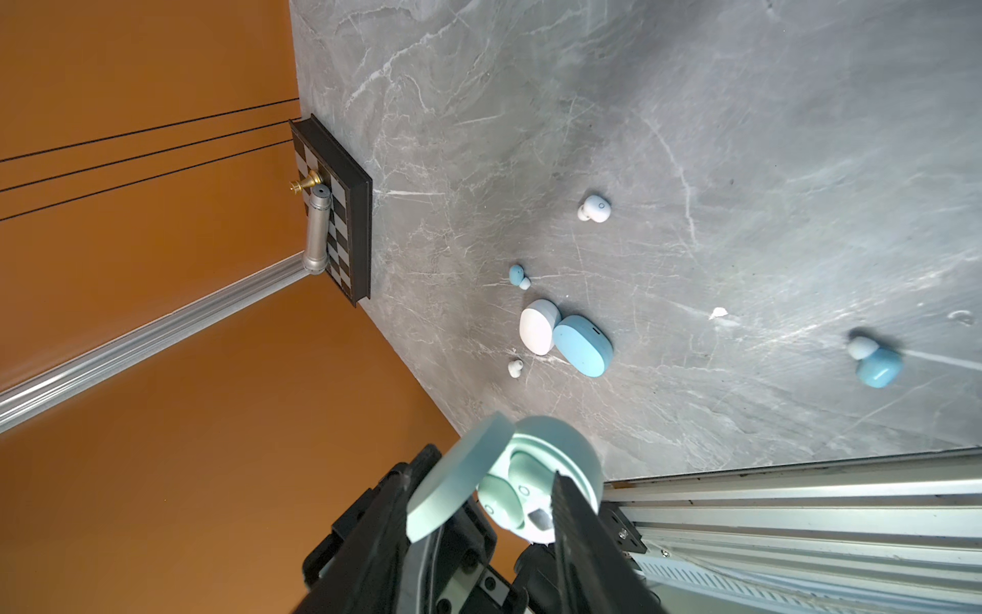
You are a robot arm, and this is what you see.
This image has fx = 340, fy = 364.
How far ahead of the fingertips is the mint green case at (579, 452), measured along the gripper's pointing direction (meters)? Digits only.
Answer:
0.020
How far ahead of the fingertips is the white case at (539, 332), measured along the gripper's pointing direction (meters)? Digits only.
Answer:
0.247
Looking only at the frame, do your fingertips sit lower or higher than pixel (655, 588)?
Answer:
higher
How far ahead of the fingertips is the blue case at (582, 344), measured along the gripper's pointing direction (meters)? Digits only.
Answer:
0.213
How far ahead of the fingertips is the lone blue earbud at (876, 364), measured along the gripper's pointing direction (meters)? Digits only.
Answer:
0.095
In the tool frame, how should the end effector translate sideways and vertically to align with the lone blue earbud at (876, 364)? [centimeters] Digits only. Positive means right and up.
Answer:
21.9, -2.8
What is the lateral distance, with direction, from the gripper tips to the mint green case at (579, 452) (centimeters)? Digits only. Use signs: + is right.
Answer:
3.2
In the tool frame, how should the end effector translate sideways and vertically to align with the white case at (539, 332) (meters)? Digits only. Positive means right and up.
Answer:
0.059, -0.102
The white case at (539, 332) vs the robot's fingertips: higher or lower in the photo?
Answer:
higher
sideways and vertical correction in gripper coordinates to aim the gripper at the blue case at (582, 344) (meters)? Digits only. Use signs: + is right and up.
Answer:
0.095, -0.093
